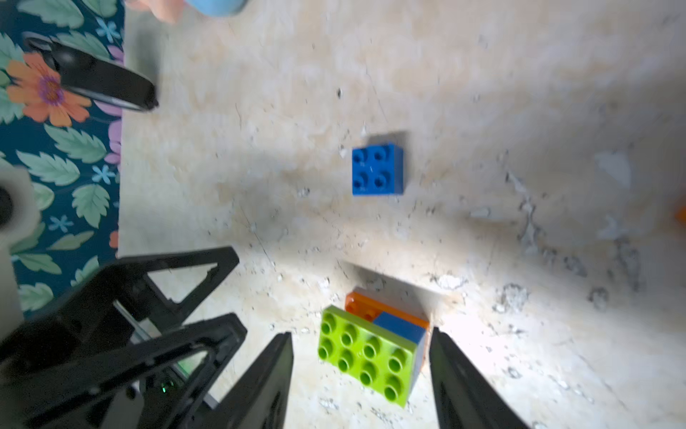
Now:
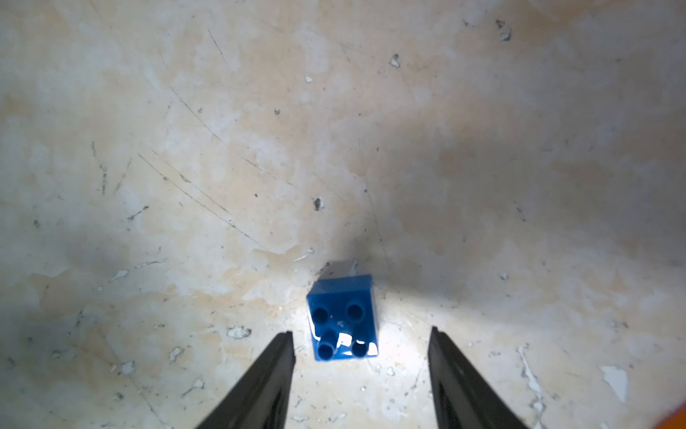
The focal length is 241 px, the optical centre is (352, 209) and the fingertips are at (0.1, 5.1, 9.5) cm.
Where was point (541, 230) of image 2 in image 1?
[504, 48]
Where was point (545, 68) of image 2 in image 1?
out of view
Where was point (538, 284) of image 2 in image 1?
[508, 94]
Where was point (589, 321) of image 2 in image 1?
[569, 113]
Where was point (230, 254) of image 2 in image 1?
[296, 142]
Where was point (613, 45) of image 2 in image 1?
out of view
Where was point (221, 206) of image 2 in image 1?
[289, 116]
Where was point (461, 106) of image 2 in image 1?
out of view
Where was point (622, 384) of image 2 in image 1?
[623, 167]
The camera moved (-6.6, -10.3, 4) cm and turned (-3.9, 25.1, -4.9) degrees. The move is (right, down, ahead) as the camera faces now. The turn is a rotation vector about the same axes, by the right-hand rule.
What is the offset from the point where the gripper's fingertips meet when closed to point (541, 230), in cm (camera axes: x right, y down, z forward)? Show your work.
In image 1: (504, 48)
Lens distortion: small
Without the rotation = (504, 48) rotated by (3.9, -25.1, 4.9) degrees = (397, 60)
Shift in y = 60 - 230 = -170 px
Pixels from centre = 60 - 209 = -149 px
Depth = (focal length * move down - pixels from centre * move ahead) / shift = (241 * (-10.3) - (-149) * 4) / (-170) = (-2482.3 - (-596)) / (-170) = -1886.3 / (-170) = 11.1 cm
Right of the camera = (x - centre x) * depth / focal length = (541 - 352) * 11.1 / 241 = 8.7 cm
Down from the camera = (y - centre y) * depth / focal length = (230 - 209) * 11.1 / 241 = 1.0 cm
Offset = (right, down, depth) - fingertips = (8.7, 1.0, 11.1) - (0.1, 5.1, 9.5) = (8.6, -4.1, 1.6) cm
Between the fingers? no
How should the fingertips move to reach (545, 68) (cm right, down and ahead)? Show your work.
In image 1: out of view, so can't triangulate
Depth ~ 11.4 cm
Right of the camera ~ 9.2 cm
Down from the camera ~ -6.2 cm
Offset = (right, down, depth) - fingertips = (9.2, -6.2, 11.4) - (0.1, 5.1, 9.5) = (9.1, -11.3, 1.9) cm
Between the fingers? no
